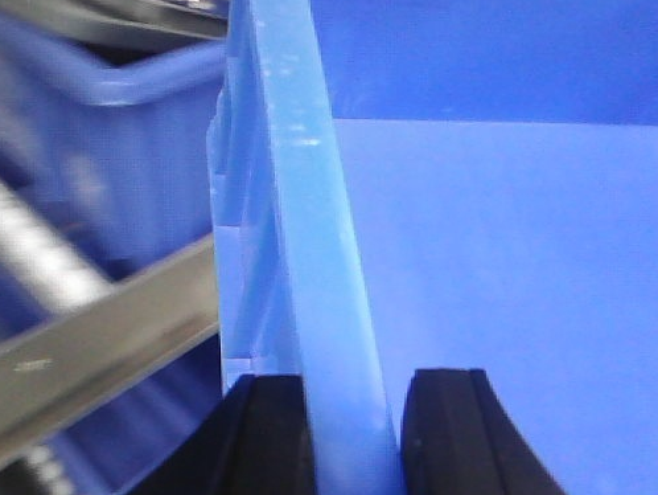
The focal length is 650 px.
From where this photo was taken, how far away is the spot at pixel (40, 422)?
Depth: 0.442 metres.

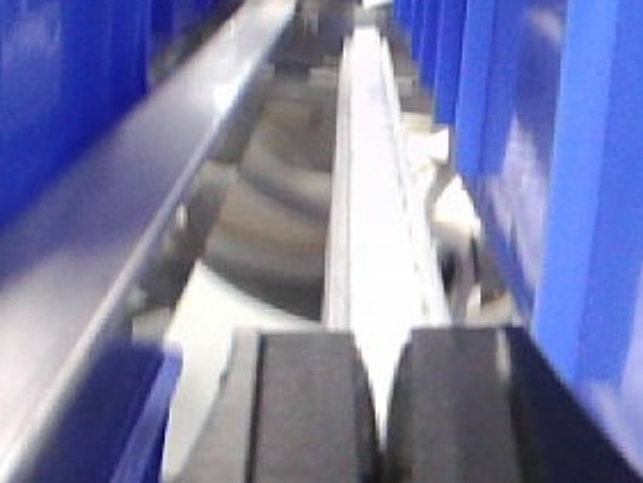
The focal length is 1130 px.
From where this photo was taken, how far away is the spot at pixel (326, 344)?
Depth: 0.106 metres.

